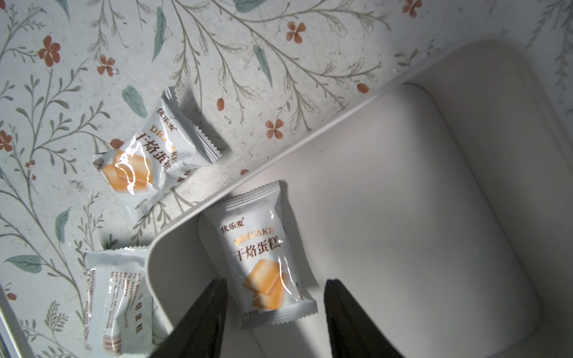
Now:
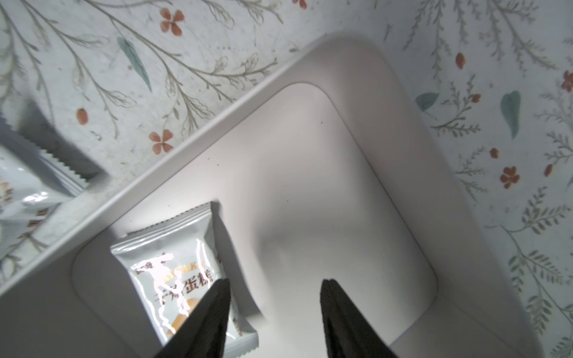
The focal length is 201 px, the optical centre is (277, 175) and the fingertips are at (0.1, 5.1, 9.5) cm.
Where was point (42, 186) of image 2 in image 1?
[196, 152]
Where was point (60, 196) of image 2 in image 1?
[204, 162]
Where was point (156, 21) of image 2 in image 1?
[283, 32]
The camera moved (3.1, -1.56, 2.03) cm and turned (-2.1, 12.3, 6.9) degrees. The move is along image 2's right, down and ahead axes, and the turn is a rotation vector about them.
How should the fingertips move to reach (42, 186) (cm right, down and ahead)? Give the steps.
In image 1: (196, 152)
Lens distortion: small
With the camera's turn undone = (196, 152) rotated by (2.1, -12.3, -6.9) degrees = (137, 155)
Disparity in x = 137 - 42 = 95 px
Pixels from centre = 137 - 277 = -140 px
Depth = (focal length * move right - pixels from centre * move ahead) / disparity = (201 * 3.1 - (-140) * 2.03) / 95 = (623.1 - (-284.2)) / 95 = 907.3 / 95 = 9.6 cm
Right of the camera = (x - centre x) * depth / focal length = (42 - 277) * 9.6 / 201 = -11.2 cm
Down from the camera = (y - centre y) * depth / focal length = (186 - 175) * 9.6 / 201 = 0.5 cm
From the fingertips = (right, down, depth) - fingertips = (-11.2, 0.5, 9.6) - (0.1, 5.1, 9.5) = (-11.3, -4.6, 0.1) cm
Between the fingers? no
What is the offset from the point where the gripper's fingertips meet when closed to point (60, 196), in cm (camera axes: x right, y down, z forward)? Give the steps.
In image 1: (204, 162)
Lens distortion: small
With the camera's turn undone = (204, 162) rotated by (2.1, -12.3, -6.9) degrees = (148, 165)
Disparity in x = 148 - 60 = 88 px
Pixels from centre = 148 - 277 = -129 px
Depth = (focal length * move right - pixels from centre * move ahead) / disparity = (201 * 3.1 - (-129) * 2.03) / 88 = (623.1 - (-261.87)) / 88 = 884.97 / 88 = 10.1 cm
Right of the camera = (x - centre x) * depth / focal length = (60 - 277) * 10.1 / 201 = -10.9 cm
Down from the camera = (y - centre y) * depth / focal length = (196 - 175) * 10.1 / 201 = 1.1 cm
From the fingertips = (right, down, depth) - fingertips = (-10.9, 1.1, 10.1) - (0.1, 5.1, 9.5) = (-11.0, -4.0, 0.6) cm
Between the fingers? no
